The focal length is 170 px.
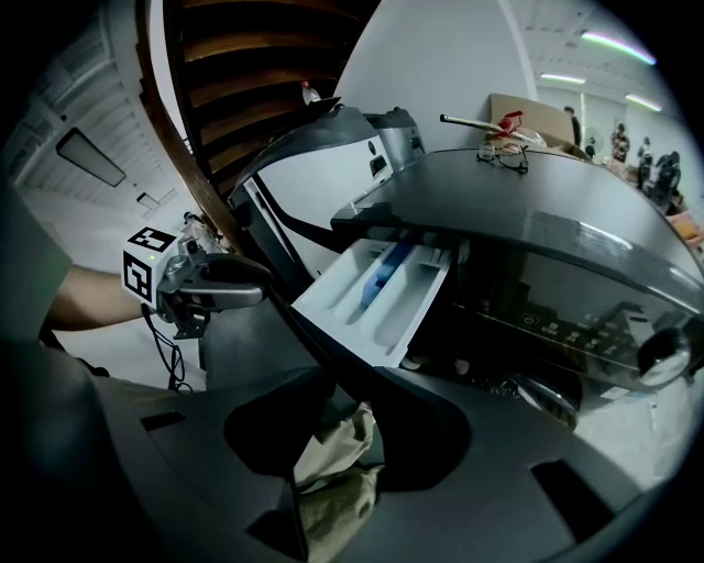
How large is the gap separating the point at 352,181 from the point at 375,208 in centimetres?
30.2

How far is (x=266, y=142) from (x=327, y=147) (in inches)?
50.20

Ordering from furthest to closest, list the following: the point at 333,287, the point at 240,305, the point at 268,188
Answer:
the point at 268,188 → the point at 333,287 → the point at 240,305

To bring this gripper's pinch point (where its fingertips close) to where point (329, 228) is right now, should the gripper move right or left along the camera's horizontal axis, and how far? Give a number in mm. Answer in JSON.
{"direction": "left", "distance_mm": 55}

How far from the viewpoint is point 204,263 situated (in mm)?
184

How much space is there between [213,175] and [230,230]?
0.463 meters

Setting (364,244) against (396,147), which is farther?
(396,147)

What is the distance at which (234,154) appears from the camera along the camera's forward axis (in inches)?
37.50

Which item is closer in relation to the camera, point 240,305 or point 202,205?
point 240,305

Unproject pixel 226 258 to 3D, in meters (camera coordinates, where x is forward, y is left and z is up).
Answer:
(0.210, 0.180, 0.037)

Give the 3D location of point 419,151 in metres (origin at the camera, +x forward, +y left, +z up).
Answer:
(0.918, -0.497, 0.930)

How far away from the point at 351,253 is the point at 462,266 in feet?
0.534

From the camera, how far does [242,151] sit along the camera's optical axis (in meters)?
0.981

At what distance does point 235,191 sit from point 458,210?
0.764 meters

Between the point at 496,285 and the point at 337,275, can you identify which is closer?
the point at 496,285

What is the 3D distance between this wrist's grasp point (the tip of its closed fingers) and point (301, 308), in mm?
121

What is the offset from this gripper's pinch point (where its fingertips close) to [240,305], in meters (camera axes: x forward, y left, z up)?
(0.068, 0.121, 0.028)

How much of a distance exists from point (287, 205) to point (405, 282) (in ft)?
1.577

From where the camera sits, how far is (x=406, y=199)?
0.220 m

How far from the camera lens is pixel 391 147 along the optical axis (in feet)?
2.570

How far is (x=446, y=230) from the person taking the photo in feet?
0.472

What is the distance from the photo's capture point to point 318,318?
0.628 ft

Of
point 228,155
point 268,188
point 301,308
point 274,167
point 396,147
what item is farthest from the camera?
point 228,155

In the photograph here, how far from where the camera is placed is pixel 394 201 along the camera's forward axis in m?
0.227

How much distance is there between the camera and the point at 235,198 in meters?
0.578

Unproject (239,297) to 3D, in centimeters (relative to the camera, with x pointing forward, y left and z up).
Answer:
(17.1, 12.6, -1.5)
